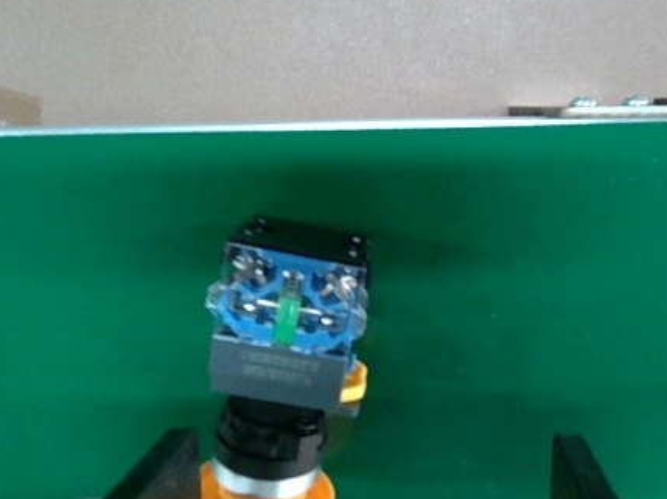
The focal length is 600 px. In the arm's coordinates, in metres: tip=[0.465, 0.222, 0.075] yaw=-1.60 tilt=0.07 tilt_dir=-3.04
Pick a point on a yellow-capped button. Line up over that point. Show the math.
Yellow-capped button: at (282, 390)
Spot straight below the gripper: (383, 424)
Error right in the picture ≈ -0.024 m
Error up in the picture ≈ 0.021 m
Picture right, in the arm's axes = (cos(yaw), sin(yaw)) = (cos(-1.60), sin(-1.60)) = (-0.029, -1.000)
Picture up, in the arm's axes = (-sin(yaw), cos(yaw)) = (1.000, -0.029)
Move = error right × picture right + error up × picture up = -0.024 × (-0.029, -1.000) + 0.021 × (1.000, -0.029) = (0.022, 0.023) m
Goal = tip + move = (0.465, 0.222) + (0.022, 0.023) = (0.487, 0.245) m
Length of the move = √(0.022² + 0.023²) = 0.032 m
Lined up to begin with (within 0.02 m)? 0.032 ≥ 0.02, so no
